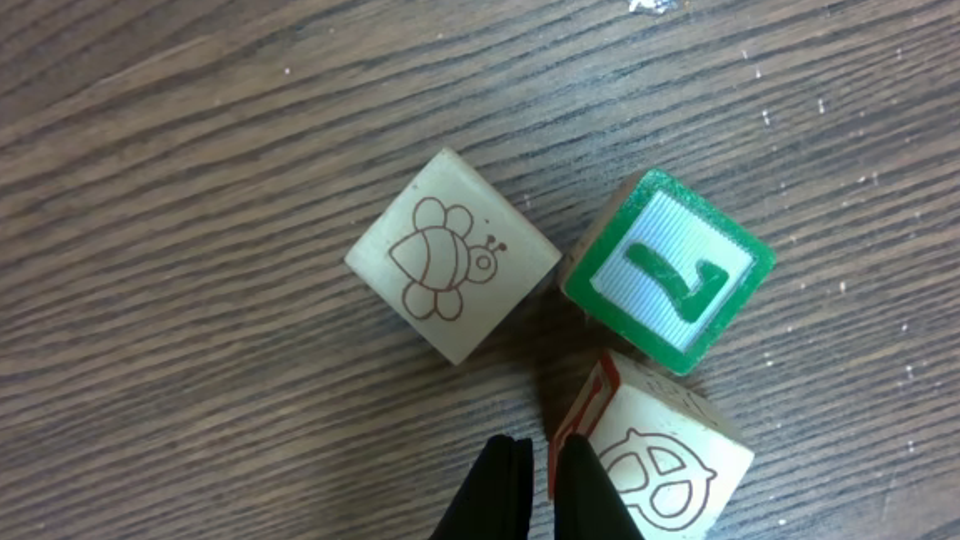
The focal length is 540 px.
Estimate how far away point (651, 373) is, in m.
0.127
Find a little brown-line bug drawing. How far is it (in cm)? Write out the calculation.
Position in the image: (443, 263)
Edge pixels: (403, 301), (473, 218)
Size in the image = sqrt((473 - 403)^2 + (301 - 218)^2) = 109 px
Actual size: about 2.1 cm
Distance = focal length * actual size / size in the image = 540 * 2.1 / 109 = 10.4 cm
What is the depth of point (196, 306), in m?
0.136
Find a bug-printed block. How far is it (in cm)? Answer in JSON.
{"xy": [677, 457], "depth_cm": 10.4}
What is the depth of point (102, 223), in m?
0.134
